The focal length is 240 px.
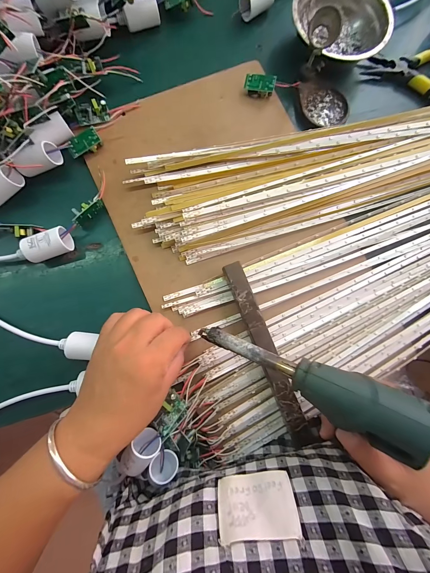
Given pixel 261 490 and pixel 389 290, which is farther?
pixel 389 290

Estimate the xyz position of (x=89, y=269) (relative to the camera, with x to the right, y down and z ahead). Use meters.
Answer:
(-0.147, -0.020, 0.281)

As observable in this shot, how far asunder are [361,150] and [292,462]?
352 mm

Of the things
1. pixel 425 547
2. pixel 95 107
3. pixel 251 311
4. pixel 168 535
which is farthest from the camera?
pixel 95 107

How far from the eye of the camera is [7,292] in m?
0.272

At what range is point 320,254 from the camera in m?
0.295

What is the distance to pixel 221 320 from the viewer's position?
0.278 meters

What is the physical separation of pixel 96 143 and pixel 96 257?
0.137 meters

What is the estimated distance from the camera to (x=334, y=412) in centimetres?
17.3

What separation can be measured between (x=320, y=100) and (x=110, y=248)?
13.35 inches

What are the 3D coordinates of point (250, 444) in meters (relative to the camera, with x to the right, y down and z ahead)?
(0.039, 0.174, 0.265)

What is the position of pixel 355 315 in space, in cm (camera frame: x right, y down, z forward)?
(16.7, 3.5, 28.8)

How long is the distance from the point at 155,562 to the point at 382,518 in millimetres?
154

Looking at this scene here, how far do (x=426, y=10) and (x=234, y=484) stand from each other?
2.194 ft

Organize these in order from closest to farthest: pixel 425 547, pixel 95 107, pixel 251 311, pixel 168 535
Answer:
pixel 425 547, pixel 168 535, pixel 251 311, pixel 95 107

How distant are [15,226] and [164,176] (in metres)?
0.171

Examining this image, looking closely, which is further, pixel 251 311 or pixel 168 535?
pixel 251 311

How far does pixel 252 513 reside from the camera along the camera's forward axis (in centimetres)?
18.0

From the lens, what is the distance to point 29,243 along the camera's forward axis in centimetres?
25.3

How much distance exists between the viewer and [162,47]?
33.1 cm

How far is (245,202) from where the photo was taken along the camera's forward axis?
0.275 m

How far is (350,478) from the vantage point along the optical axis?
185mm
